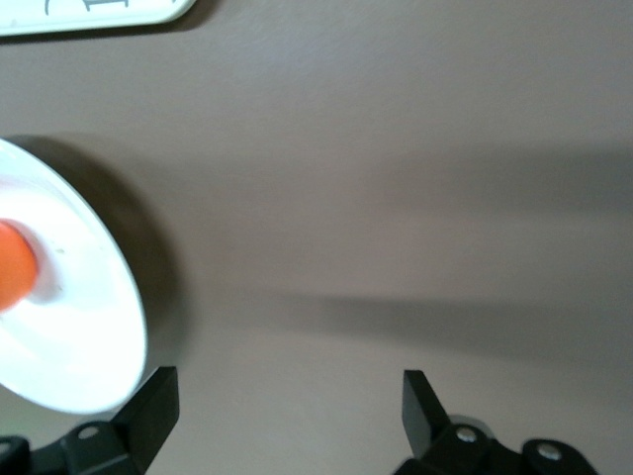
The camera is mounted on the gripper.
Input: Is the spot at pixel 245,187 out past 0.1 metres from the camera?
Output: Yes
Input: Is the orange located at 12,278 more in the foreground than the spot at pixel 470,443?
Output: No
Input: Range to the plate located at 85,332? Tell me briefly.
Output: Somewhere near 0.306 metres.
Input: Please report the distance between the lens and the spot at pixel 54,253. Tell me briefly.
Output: 0.284 metres from the camera.
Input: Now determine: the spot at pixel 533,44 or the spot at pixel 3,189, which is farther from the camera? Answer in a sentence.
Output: The spot at pixel 3,189 lies farther out.
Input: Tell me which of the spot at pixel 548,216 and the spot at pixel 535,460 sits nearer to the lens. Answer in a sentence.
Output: The nearer one is the spot at pixel 535,460.
